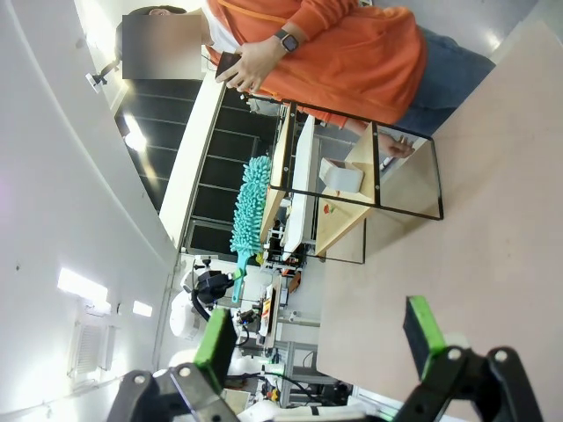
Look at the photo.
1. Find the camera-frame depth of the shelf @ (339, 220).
76.9 centimeters or so.
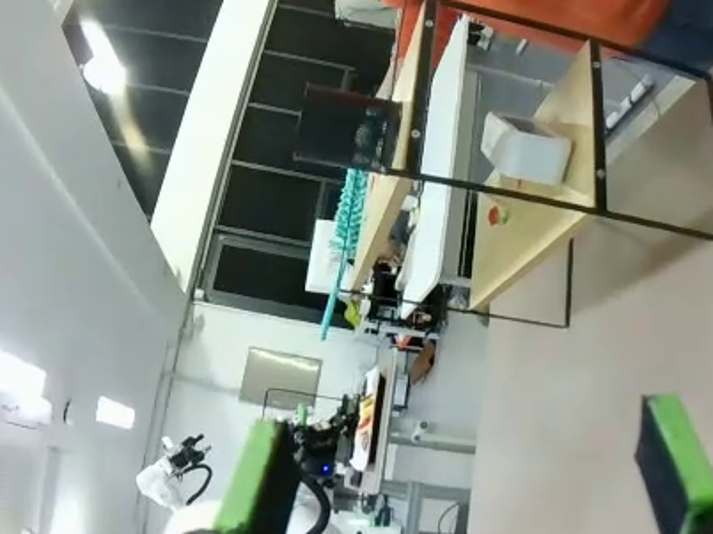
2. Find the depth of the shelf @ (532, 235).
71.4 centimeters or so.
